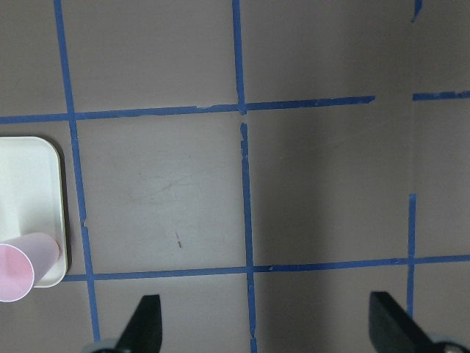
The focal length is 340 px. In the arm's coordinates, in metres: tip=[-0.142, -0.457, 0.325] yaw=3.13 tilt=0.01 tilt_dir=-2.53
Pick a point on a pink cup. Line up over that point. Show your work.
Pink cup: at (28, 255)
Going straight down, the gripper lands at: (245, 192)
Gap right in the picture ≈ -0.276 m
Gap up in the picture ≈ -0.060 m
Picture right, in the arm's axes = (cos(yaw), sin(yaw)) = (cos(3.13), sin(3.13)) = (-1.000, 0.012)
Picture up, in the arm's axes = (-sin(yaw), cos(yaw)) = (-0.012, -1.000)
Move = gap right × picture right + gap up × picture up = -0.276 × (-1.000, 0.012) + (-0.060) × (-0.012, -1.000) = (0.277, 0.057) m
Goal = tip + move = (-0.142, -0.457) + (0.277, 0.057) = (0.135, -0.400) m
Length of the move = √(0.277² + 0.057²) = 0.283 m
Lined up already (within 0.02 m)? 0.283 ≥ 0.02, so no
